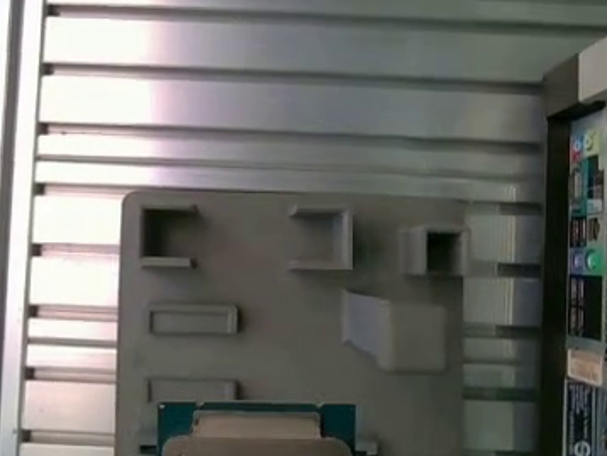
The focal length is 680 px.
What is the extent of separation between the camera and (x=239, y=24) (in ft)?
1.441

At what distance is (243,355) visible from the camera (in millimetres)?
421

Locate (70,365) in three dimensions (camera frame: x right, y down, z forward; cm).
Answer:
(-14.9, 8.8, 41.6)

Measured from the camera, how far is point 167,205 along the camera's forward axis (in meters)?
0.390

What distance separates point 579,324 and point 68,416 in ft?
1.039

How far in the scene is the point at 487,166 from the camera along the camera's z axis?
45.3cm

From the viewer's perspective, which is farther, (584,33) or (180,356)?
(584,33)

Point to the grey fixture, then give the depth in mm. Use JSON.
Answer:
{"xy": [234, 275], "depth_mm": 423}

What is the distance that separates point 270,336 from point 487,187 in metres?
0.170

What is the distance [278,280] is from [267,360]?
5.0 cm

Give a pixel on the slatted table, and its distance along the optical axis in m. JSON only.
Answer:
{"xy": [268, 31], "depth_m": 0.441}

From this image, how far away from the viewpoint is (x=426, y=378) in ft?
1.427

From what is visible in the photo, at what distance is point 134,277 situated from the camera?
416mm

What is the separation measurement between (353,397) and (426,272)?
0.095 meters

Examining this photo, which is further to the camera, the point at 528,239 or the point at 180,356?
the point at 528,239

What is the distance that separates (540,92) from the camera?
0.459 m

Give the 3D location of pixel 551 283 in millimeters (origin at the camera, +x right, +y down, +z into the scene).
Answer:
(151, 34, 435)

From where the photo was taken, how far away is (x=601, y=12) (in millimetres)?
466

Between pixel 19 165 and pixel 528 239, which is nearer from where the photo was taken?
pixel 19 165
